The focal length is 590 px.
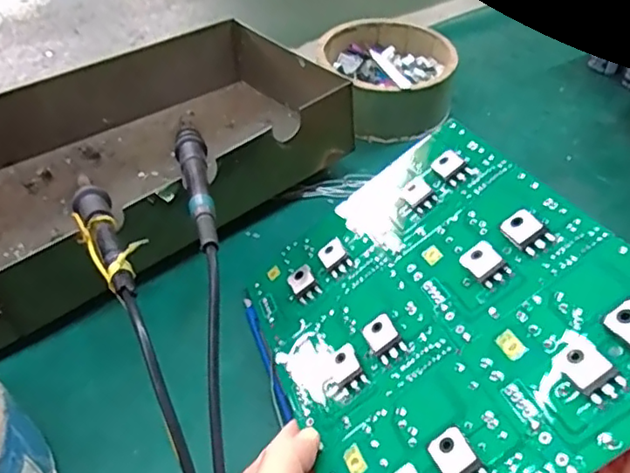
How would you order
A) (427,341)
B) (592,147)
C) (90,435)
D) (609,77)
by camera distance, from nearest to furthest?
(427,341)
(90,435)
(592,147)
(609,77)

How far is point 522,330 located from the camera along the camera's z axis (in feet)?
0.811

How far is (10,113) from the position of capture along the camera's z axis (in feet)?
1.415

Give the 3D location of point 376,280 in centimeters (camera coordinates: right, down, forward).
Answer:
(3.3, 2.4, 31.8)

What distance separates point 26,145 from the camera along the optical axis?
461 millimetres

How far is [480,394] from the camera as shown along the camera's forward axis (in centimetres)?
24.1

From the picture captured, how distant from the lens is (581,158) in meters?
0.495

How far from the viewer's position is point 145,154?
1.549ft

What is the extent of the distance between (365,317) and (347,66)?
303 mm

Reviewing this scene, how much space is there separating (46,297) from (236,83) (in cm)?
29.1

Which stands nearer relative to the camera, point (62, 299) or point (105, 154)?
point (62, 299)

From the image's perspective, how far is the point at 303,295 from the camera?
0.343 m

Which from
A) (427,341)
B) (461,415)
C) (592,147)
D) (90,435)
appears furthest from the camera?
(592,147)

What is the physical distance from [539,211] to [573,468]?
12.2 cm

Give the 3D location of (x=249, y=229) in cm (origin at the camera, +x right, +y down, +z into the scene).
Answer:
(-4.8, -0.5, 42.7)

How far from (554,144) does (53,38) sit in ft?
1.755

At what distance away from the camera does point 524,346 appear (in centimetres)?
24.2

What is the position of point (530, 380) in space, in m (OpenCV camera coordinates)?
(0.085, 0.056, 0.233)

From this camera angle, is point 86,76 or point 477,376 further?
point 86,76

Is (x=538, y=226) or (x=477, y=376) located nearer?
(x=477, y=376)

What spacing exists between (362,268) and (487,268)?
3.01 inches

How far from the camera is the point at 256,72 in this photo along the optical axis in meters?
0.542

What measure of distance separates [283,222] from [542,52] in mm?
363
